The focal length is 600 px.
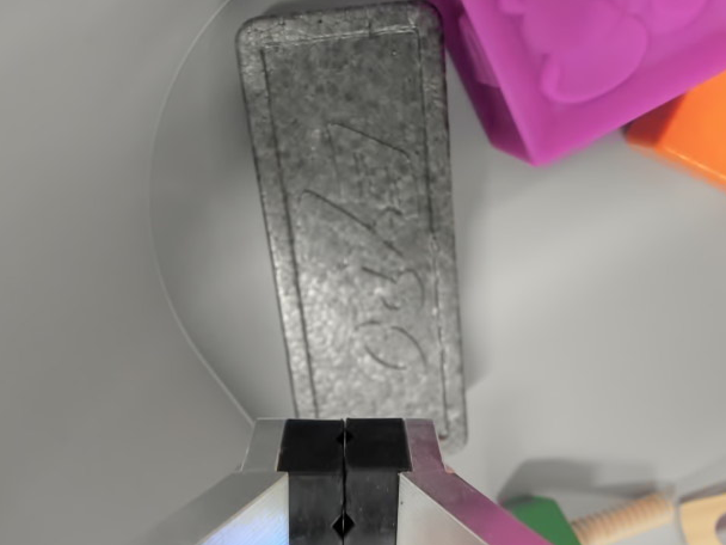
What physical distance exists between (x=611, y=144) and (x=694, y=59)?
0.054 m

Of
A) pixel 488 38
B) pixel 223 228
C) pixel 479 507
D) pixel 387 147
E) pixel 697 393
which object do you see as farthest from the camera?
pixel 697 393

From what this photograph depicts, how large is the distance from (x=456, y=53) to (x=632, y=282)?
92 mm

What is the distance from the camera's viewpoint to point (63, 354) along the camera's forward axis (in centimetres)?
18.0

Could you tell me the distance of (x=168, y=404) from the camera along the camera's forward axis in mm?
186

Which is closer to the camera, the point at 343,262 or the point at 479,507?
the point at 479,507

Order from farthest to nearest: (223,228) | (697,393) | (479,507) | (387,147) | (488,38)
(697,393)
(223,228)
(387,147)
(488,38)
(479,507)

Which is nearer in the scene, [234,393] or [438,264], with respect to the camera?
[438,264]

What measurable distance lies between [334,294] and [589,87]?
83 millimetres

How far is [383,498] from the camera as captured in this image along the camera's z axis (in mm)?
102

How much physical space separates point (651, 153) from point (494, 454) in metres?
0.112

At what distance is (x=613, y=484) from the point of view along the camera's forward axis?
0.217m

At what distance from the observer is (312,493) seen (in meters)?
0.100

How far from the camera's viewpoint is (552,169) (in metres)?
0.185

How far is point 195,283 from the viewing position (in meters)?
0.183

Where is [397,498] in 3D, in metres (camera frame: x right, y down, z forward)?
(0.006, 0.038, 0.102)

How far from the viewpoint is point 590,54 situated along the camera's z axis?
5.06 inches

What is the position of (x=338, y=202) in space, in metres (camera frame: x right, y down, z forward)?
(-0.007, -0.019, 0.162)

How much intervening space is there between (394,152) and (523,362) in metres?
0.089

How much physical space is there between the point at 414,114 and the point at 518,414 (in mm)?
112

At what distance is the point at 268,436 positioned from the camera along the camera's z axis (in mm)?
110

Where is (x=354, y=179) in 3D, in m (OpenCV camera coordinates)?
(-0.002, -0.025, 0.160)
